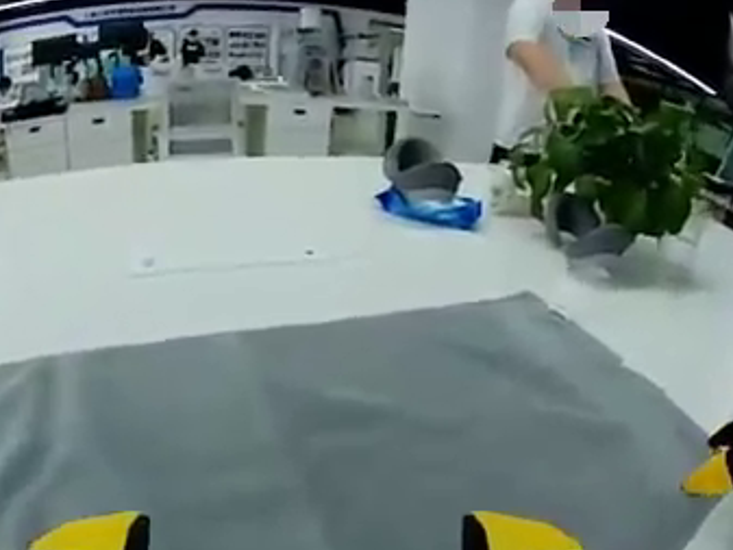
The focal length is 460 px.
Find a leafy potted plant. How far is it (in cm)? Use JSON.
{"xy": [607, 172], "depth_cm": 61.5}
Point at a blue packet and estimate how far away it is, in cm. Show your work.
Position in the image: (457, 214)
Opposite edges: (376, 202), (482, 215)
Span in the image = √((482 − 376)² + (215 − 202)²) = 107 px
Physical span ≈ 17.9 cm
Distance from the camera = focal length × physical span / span in the image = 460 × 17.9 / 107 = 77.0 cm
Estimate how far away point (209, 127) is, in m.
2.565
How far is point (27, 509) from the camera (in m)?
0.220
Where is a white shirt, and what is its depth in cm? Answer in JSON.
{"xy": [588, 57], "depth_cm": 132.8}
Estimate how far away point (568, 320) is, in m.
0.479
